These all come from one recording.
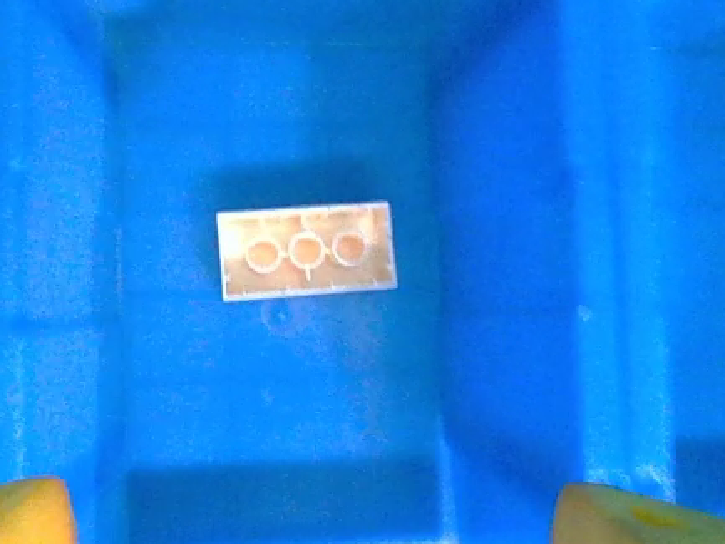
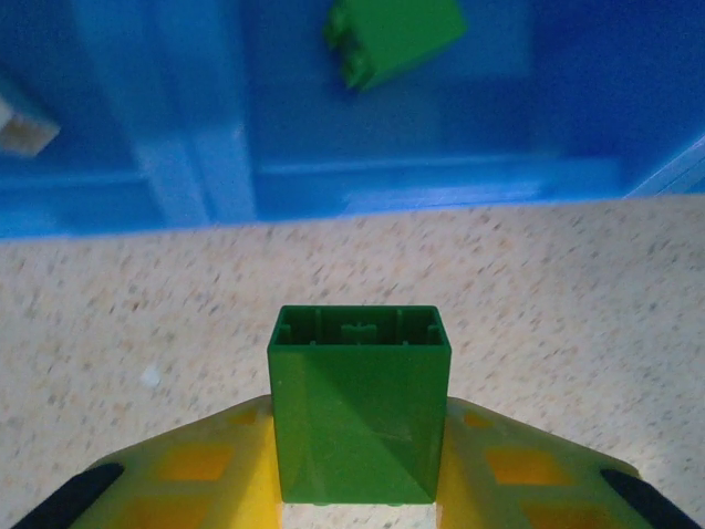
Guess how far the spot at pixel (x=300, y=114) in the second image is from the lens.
Looks like 0.178 m.
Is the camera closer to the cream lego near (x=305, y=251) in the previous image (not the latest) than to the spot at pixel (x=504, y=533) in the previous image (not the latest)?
no
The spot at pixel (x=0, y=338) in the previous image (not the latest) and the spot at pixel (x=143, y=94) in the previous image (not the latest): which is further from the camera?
The spot at pixel (x=143, y=94) in the previous image (not the latest), by depth.
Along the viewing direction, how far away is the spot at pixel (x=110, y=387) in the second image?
Its depth is about 0.182 m.
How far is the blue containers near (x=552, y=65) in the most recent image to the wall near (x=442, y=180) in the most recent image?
Roughly 0.094 m.
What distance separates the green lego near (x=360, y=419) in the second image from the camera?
It's roughly 0.084 m from the lens.
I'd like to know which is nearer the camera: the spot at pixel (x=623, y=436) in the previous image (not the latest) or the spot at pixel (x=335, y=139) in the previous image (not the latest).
The spot at pixel (x=623, y=436) in the previous image (not the latest) is nearer the lens.
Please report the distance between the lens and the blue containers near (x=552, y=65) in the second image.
Approximately 0.184 m.
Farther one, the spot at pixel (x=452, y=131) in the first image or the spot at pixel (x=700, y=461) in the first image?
The spot at pixel (x=700, y=461) in the first image.
